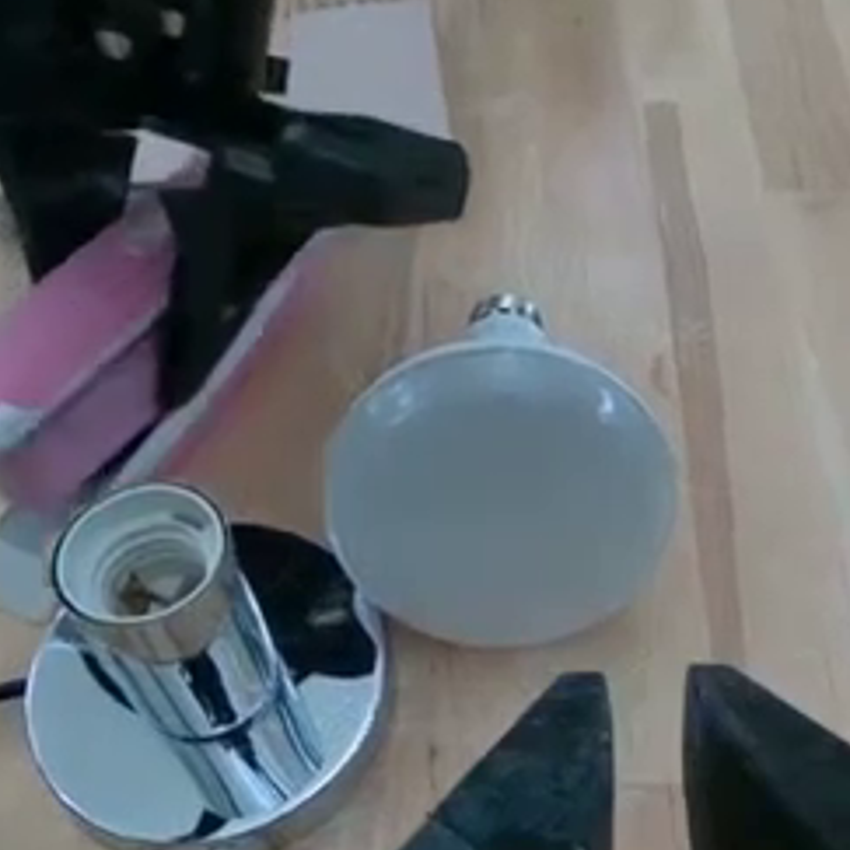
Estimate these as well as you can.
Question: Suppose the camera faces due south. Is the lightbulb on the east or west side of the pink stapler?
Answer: West

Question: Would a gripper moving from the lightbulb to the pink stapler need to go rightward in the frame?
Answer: No

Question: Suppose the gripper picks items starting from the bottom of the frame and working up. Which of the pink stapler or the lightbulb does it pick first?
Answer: The lightbulb

